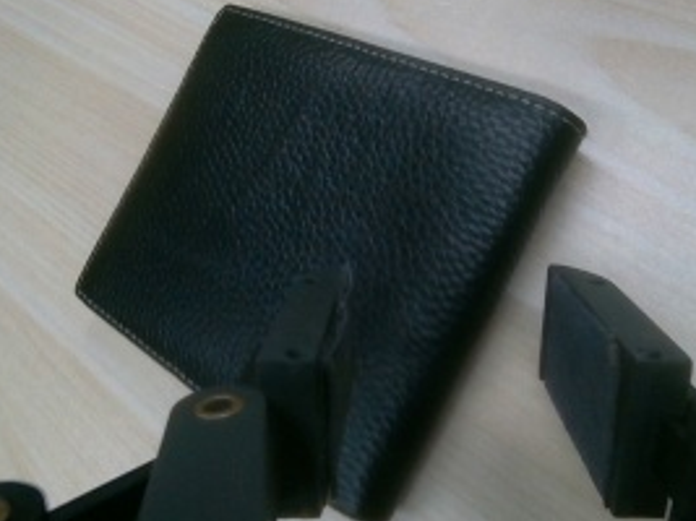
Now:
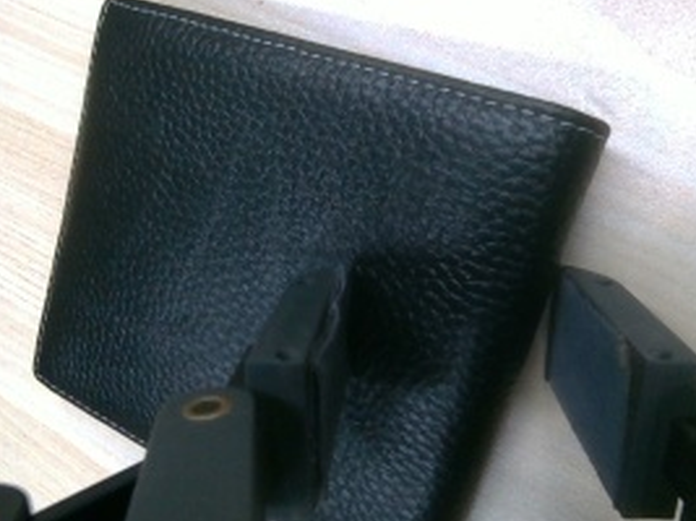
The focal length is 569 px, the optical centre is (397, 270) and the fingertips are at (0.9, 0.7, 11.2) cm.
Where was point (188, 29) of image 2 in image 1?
[281, 30]
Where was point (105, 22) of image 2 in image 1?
[218, 21]
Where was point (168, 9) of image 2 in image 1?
[268, 16]
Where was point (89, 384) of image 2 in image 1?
[124, 309]
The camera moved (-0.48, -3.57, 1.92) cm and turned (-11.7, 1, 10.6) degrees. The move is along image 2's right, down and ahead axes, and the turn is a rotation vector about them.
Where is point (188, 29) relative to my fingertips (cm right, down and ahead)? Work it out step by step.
In image 1: (281, 30)
Lens distortion: small
Without the rotation = (281, 30) rotated by (11.7, -1, -10.6) degrees = (198, -92)
Disparity in y = -92 - 29 = -121 px
Pixels from centre = -92 - 270 = -362 px
Depth = (focal length · move down - pixels from centre · move ahead) / disparity = (569 · (-3.57) - (-362) · 1.92) / (-121) = (-2031.33 - (-695.04)) / (-121) = -1336.29 / (-121) = 11.0 cm
Right of the camera = (x - centre x) · depth / focal length = (188 - 397) · 11.0 / 569 = -4.0 cm
Down from the camera = (y - centre y) · depth / focal length = (29 - 270) · 11.0 / 569 = -4.7 cm
Offset = (right, down, depth) - fingertips = (-4.0, -4.7, 11.0) - (0.9, 0.7, 11.2) = (-4.9, -5.4, -0.2) cm
Between the fingers? no
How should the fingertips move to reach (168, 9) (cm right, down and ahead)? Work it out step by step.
In image 1: (268, 16)
Lens distortion: small
Without the rotation = (268, 16) rotated by (11.7, -1, -10.6) degrees = (180, -106)
Disparity in y = -106 - 9 = -115 px
Pixels from centre = -106 - 270 = -376 px
Depth = (focal length · move down - pixels from centre · move ahead) / disparity = (569 · (-3.57) - (-376) · 1.92) / (-115) = (-2031.33 - (-721.92)) / (-115) = -1309.41 / (-115) = 11.4 cm
Right of the camera = (x - centre x) · depth / focal length = (168 - 397) · 11.4 / 569 = -4.6 cm
Down from the camera = (y - centre y) · depth / focal length = (9 - 270) · 11.4 / 569 = -5.2 cm
Offset = (right, down, depth) - fingertips = (-4.6, -5.2, 11.4) - (0.9, 0.7, 11.2) = (-5.5, -5.9, 0.2) cm
Between the fingers? no
